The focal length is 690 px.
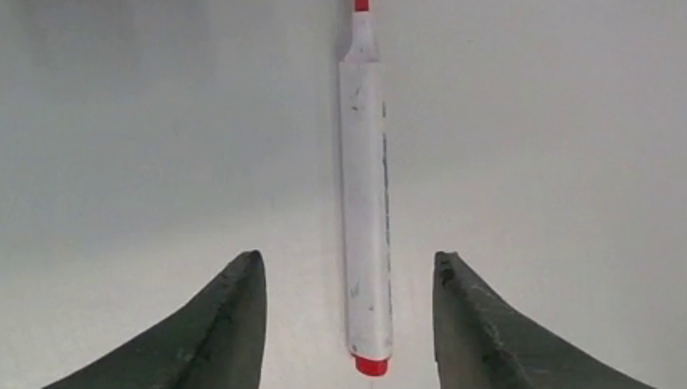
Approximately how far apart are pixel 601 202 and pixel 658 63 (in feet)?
0.158

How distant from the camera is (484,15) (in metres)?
0.201

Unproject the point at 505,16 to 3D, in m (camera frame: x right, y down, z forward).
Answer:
(0.048, -0.053, 0.202)

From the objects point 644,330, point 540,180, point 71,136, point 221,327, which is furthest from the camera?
point 644,330

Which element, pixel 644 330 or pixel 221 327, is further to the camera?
pixel 644 330

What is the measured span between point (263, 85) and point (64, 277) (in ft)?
0.247

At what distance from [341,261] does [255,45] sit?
0.222 ft

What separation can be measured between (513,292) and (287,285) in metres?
0.074

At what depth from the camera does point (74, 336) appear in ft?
0.631

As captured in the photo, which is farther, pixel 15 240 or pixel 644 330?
pixel 644 330

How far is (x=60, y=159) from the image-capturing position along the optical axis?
0.597 feet

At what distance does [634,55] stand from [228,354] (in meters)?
0.173

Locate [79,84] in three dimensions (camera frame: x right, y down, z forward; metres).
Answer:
(-0.069, -0.029, 0.179)

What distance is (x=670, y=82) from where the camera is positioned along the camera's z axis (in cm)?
22.0

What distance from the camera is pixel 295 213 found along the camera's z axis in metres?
0.200

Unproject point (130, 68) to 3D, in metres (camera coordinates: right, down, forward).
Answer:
(-0.056, -0.033, 0.181)

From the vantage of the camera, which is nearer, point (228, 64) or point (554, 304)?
point (228, 64)

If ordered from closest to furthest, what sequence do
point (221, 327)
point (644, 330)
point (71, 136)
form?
point (221, 327) → point (71, 136) → point (644, 330)

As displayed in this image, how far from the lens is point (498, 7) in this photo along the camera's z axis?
0.661ft

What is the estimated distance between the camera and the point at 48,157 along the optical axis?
0.594 ft

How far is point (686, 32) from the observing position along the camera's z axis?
21.8 cm

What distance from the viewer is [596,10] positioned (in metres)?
0.209
